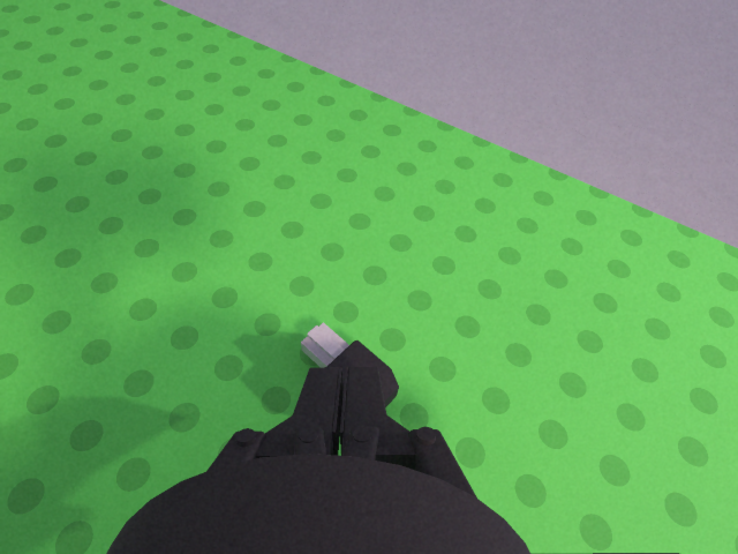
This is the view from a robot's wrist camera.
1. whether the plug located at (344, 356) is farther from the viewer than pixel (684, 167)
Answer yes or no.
No.
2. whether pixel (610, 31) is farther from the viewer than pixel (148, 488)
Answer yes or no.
Yes.
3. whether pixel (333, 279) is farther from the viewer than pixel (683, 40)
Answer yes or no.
No.
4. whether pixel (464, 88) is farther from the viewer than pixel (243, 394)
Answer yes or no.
Yes.
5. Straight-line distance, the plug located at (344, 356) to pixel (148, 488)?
75 mm.
